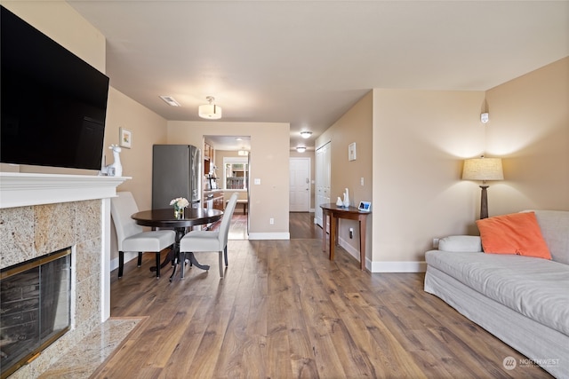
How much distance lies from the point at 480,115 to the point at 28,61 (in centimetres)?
434

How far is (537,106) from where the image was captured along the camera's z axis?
262 cm

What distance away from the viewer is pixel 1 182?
114 centimetres

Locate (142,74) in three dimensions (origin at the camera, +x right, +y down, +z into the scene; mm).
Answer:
(-1581, -1288, 2791)

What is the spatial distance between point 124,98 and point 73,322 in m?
2.91

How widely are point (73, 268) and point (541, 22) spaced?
386 cm

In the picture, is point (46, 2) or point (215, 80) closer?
point (46, 2)

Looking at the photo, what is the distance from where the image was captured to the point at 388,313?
2213 mm

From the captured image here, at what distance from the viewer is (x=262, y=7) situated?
5.65ft

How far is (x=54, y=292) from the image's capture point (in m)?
1.63

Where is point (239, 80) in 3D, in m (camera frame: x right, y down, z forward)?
(-0.53, -1.29, 2.95)

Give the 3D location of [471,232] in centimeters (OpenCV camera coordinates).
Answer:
(247, 56, 331)

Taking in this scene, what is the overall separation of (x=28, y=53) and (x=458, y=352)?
3.09 meters

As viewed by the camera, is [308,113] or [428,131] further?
[308,113]

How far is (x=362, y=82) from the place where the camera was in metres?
3.04

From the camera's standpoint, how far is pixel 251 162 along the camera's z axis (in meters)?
5.07

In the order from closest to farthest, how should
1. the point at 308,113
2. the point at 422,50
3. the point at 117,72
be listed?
the point at 422,50, the point at 117,72, the point at 308,113

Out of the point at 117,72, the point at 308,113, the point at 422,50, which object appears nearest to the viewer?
the point at 422,50

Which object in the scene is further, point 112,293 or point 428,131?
point 428,131

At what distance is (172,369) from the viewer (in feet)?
4.99

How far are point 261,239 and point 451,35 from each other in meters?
4.20

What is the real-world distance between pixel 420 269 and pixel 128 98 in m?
4.68

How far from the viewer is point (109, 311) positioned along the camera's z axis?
212 centimetres
